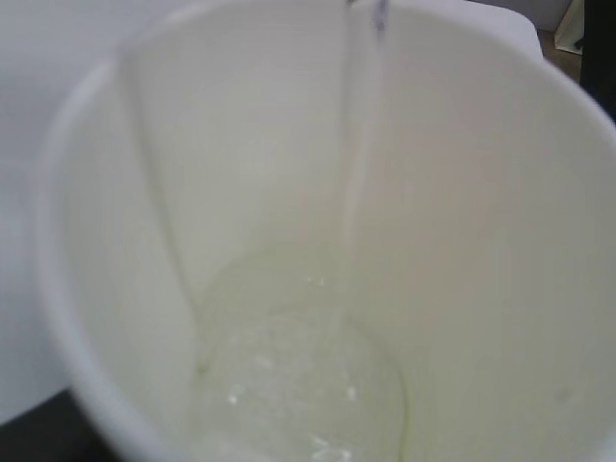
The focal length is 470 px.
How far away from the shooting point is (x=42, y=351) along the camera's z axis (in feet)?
0.627

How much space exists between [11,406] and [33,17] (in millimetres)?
278

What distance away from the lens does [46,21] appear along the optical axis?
336 millimetres

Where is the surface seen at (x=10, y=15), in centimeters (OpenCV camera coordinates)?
(-20.9, -14.0, 33.5)

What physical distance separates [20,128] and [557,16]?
206.1cm

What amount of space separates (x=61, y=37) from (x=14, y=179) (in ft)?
0.443

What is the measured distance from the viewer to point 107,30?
33.9 cm

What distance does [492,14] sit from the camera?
43.6cm

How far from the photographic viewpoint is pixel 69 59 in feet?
1.027

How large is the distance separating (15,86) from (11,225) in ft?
0.364

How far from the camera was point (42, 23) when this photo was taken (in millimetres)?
334

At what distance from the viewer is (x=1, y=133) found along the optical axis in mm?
263

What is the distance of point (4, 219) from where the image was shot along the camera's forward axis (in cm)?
22.7

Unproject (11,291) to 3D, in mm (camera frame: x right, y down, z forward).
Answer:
(-128, 33, 206)
